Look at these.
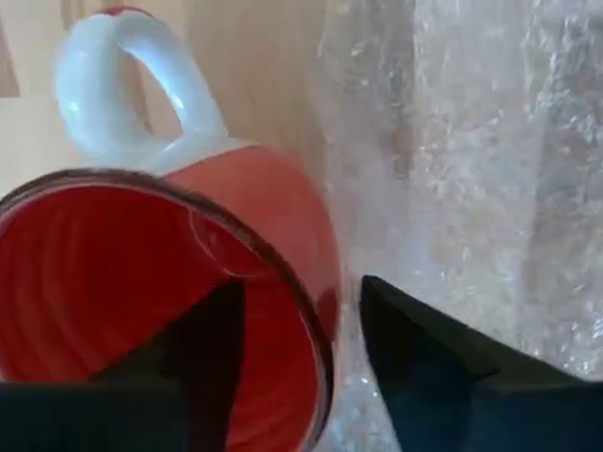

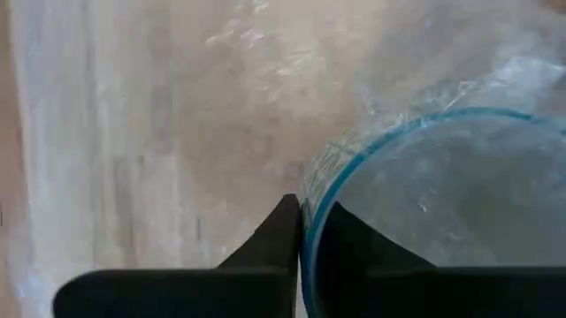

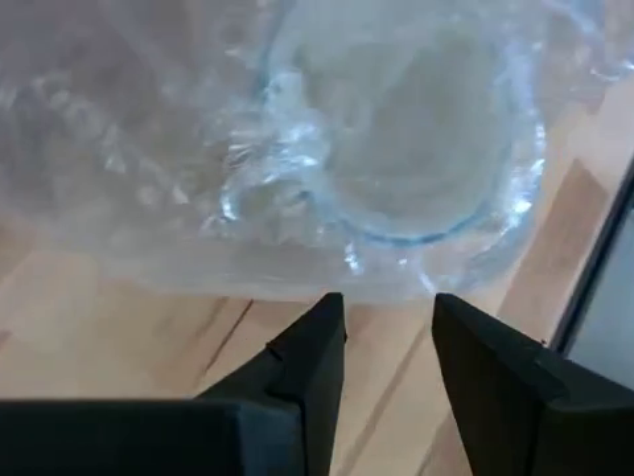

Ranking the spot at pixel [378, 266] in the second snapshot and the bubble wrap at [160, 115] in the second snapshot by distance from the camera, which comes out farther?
the bubble wrap at [160, 115] in the second snapshot
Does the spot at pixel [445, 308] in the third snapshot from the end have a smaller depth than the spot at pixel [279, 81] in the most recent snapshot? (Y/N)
Y
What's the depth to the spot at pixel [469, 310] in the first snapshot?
7 in
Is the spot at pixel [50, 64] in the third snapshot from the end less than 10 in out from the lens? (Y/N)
Y
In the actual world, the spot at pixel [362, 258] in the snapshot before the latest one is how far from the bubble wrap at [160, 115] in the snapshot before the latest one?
6 in
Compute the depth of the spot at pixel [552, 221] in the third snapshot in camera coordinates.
11 in
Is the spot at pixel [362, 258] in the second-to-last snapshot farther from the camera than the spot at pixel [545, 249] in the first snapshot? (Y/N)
N
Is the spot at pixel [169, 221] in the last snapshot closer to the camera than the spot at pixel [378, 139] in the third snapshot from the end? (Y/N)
N
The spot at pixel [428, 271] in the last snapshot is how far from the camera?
10 in
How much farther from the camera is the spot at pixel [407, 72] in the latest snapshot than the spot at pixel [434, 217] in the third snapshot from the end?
3 in
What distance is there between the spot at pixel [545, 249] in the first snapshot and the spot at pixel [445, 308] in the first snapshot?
2 in
